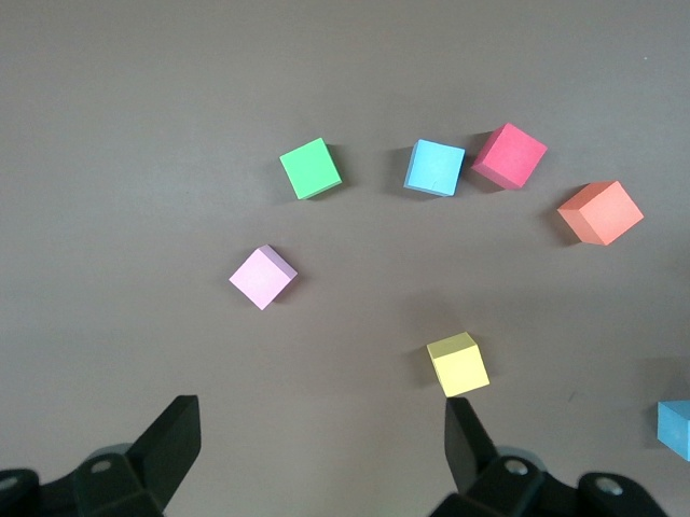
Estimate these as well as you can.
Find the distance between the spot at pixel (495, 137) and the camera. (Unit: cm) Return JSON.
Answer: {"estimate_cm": 54.5}
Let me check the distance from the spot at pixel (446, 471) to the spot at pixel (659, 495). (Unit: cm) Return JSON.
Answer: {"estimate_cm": 33.0}
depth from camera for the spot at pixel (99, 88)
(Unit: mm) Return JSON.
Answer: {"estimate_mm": 591}
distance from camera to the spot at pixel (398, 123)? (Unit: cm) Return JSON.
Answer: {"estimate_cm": 58.7}
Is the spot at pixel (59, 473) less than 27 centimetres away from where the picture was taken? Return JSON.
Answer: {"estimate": false}
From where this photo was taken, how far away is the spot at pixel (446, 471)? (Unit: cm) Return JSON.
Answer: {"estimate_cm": 65.2}
